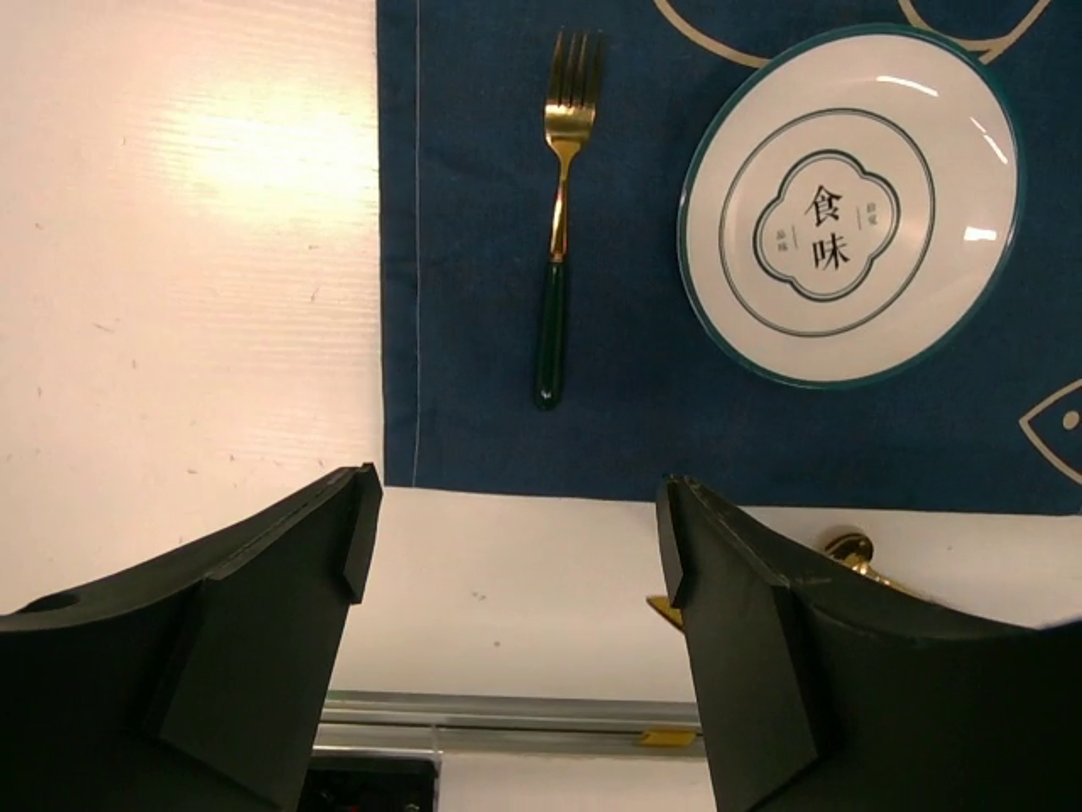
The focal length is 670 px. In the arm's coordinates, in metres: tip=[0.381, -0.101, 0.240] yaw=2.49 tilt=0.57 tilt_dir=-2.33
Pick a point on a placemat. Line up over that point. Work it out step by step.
Placemat: pixel (974, 430)
Going straight down, the gripper lands at: (504, 312)
Offset right in the image ≈ 0.288 m
Offset up in the image ≈ -0.072 m
Image right, in the arm's axes = (cos(yaw), sin(yaw)) = (cos(2.49), sin(2.49)) = (-0.795, 0.606)
Image up, in the arm's axes = (-sin(yaw), cos(yaw)) = (-0.606, -0.795)
Move = offset right × image right + offset up × image up = 0.288 × (-0.795, 0.606) + (-0.072) × (-0.606, -0.795) = (-0.185, 0.232) m
Goal = tip + move = (0.381, -0.101) + (-0.185, 0.232) = (0.196, 0.131) m
Distance to move = √((-0.185)² + 0.232²) = 0.297 m
Lined up before moving (within 0.02 m)? 0.297 ≥ 0.02, so no
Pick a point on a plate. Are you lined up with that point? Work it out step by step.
Plate: pixel (851, 203)
Going straight down, the gripper lands at: (504, 312)
Offset right in the image ≈ 0.185 m
Offset up in the image ≈ 0.059 m
Image right, in the arm's axes = (cos(yaw), sin(yaw)) = (cos(2.49), sin(2.49)) = (-0.795, 0.606)
Image up, in the arm's axes = (-sin(yaw), cos(yaw)) = (-0.606, -0.795)
Move = offset right × image right + offset up × image up = 0.185 × (-0.795, 0.606) + 0.059 × (-0.606, -0.795) = (-0.183, 0.065) m
Goal = tip + move = (0.381, -0.101) + (-0.183, 0.065) = (0.198, -0.036) m
Distance to move = √((-0.183)² + 0.065²) = 0.194 m
Lined up (within 0.02 m)? 0.194 ≥ 0.02, so no
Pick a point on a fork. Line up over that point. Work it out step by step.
Fork: pixel (577, 58)
Going straight down, the gripper lands at: (504, 312)
Offset right in the image ≈ 0.037 m
Offset up in the image ≈ 0.125 m
Image right, in the arm's axes = (cos(yaw), sin(yaw)) = (cos(2.49), sin(2.49)) = (-0.795, 0.606)
Image up, in the arm's axes = (-sin(yaw), cos(yaw)) = (-0.606, -0.795)
Move = offset right × image right + offset up × image up = 0.037 × (-0.795, 0.606) + 0.125 × (-0.606, -0.795) = (-0.105, -0.077) m
Goal = tip + move = (0.381, -0.101) + (-0.105, -0.077) = (0.276, -0.178) m
Distance to move = √((-0.105)² + (-0.077)²) = 0.130 m
Lined up before moving (within 0.02 m)? 0.130 ≥ 0.02, so no
